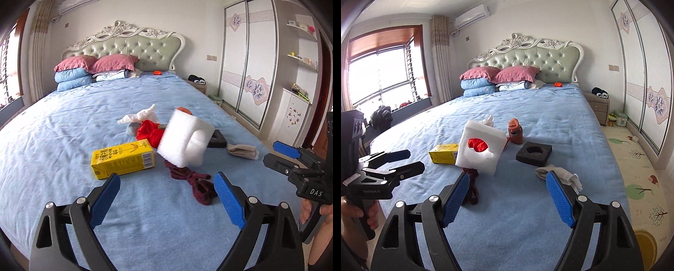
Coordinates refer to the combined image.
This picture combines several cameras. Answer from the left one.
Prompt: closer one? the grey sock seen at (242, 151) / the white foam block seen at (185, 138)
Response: Pretty sure it's the white foam block.

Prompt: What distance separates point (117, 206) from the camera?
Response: Around 17.4 centimetres.

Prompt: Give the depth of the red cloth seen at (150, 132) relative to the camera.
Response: Maybe 28.7 centimetres.

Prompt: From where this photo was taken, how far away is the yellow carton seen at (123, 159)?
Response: 21.7 centimetres from the camera.

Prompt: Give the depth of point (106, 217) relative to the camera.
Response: Close to 15.4 centimetres.

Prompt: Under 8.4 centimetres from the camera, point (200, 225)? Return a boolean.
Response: false

